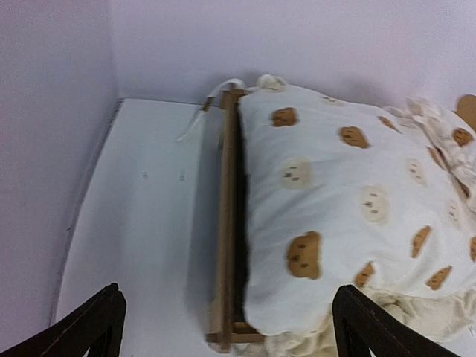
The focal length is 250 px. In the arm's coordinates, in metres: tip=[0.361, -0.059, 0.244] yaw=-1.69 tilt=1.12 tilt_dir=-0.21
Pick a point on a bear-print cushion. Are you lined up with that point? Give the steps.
Bear-print cushion: at (354, 202)
Spot straight below the gripper: (193, 331)
Gap right in the picture ~ 0.117 m
Gap up in the picture ~ 0.090 m
Picture right, in the arm's axes = (cos(yaw), sin(yaw)) = (cos(-1.69), sin(-1.69)) = (-0.119, -0.993)
Picture up, in the arm's axes = (-sin(yaw), cos(yaw)) = (0.993, -0.119)
Move = gap right * picture right + gap up * picture up = 0.117 * (-0.119, -0.993) + 0.090 * (0.993, -0.119) = (0.075, -0.127) m
Target = tip + move = (0.361, -0.059) + (0.075, -0.127) = (0.436, -0.186) m
Distance to move = sqrt(0.075**2 + (-0.127)**2) = 0.147 m
Lined up (within 0.02 m)? 0.147 >= 0.02, so no
